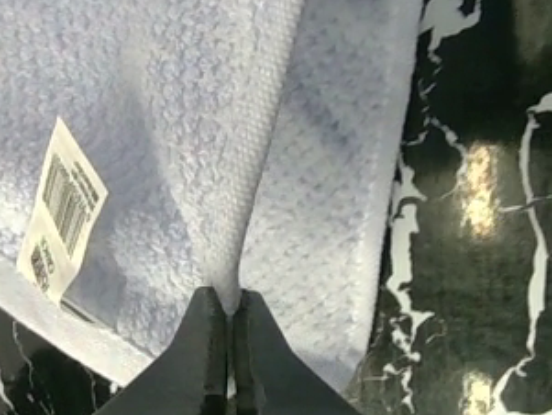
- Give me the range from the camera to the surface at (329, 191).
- 7.2 inches
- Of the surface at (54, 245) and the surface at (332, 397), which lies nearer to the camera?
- the surface at (332, 397)
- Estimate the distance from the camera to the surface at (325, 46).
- 6.6 inches
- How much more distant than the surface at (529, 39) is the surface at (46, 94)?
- 1.5 inches
